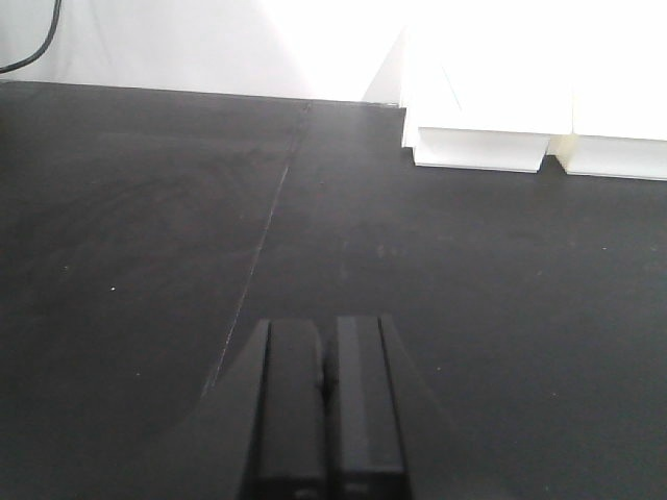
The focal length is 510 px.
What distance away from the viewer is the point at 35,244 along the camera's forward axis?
40.8 cm

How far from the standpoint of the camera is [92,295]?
14.09 inches

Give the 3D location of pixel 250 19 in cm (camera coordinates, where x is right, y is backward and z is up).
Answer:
(-9.5, -69.8, 28.1)

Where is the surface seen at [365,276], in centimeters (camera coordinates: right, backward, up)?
(3.3, -38.7, -3.8)

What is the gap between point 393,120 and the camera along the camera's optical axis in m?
0.67

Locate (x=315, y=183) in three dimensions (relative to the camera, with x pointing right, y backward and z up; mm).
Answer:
(-6, -513, 43)

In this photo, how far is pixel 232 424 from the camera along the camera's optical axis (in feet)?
0.25

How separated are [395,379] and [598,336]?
30.9 centimetres

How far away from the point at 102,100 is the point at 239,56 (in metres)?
0.19

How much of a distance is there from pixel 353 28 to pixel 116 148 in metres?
0.35

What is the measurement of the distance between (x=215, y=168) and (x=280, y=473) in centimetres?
48.5

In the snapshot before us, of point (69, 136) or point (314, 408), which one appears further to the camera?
point (69, 136)

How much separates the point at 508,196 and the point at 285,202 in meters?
0.22

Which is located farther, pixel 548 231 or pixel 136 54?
pixel 136 54

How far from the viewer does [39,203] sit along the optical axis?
1.515 ft

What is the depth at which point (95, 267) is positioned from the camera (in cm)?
38.5

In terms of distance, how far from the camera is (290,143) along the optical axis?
0.60 metres

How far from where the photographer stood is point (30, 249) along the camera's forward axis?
0.40m

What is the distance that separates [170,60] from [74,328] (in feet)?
1.68

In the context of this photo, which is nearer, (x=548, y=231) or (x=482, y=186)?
(x=548, y=231)

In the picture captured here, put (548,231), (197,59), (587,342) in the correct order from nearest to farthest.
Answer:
(587,342)
(548,231)
(197,59)

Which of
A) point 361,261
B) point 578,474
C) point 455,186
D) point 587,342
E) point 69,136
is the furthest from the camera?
point 69,136

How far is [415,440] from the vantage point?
0.242ft
